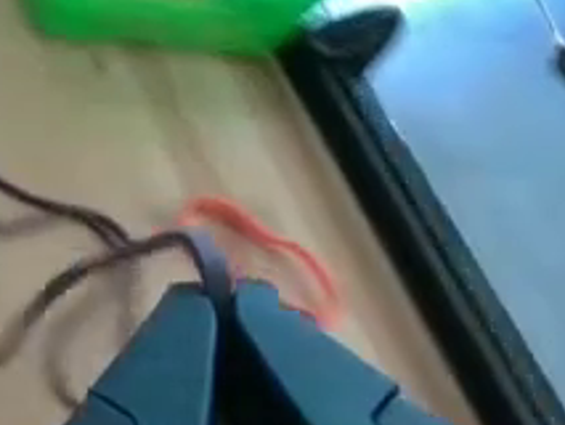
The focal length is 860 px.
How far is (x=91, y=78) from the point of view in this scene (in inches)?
14.17

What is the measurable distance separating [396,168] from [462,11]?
2.509 m

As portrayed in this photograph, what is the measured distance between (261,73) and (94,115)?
11.1 cm

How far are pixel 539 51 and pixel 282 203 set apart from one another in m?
2.707

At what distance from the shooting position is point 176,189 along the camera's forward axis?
34.9 cm

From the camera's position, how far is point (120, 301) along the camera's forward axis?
0.301 m

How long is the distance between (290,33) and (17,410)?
0.798 feet

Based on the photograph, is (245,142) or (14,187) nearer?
(14,187)

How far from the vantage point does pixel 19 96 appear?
0.329 m

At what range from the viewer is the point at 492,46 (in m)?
2.748

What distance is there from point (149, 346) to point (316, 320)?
270 mm

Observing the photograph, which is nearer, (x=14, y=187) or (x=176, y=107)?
(x=14, y=187)

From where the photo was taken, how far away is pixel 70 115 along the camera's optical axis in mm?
339

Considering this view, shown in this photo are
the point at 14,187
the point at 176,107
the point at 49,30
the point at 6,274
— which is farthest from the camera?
the point at 176,107

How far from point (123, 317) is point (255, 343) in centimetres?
22.0

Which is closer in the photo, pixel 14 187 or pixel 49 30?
pixel 14 187

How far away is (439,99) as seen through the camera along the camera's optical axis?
2386 mm

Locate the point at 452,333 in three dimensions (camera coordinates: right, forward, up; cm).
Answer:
(6.9, 37.8, -5.0)

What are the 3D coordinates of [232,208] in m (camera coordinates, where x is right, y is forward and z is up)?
(-0.022, 0.355, 0.002)

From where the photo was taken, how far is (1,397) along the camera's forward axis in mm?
254

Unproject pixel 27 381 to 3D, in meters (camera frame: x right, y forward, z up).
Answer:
(-0.079, 0.262, -0.052)

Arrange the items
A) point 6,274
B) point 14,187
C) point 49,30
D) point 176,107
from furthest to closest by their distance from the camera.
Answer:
point 176,107 > point 49,30 > point 14,187 > point 6,274

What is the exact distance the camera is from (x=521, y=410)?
14.21 inches
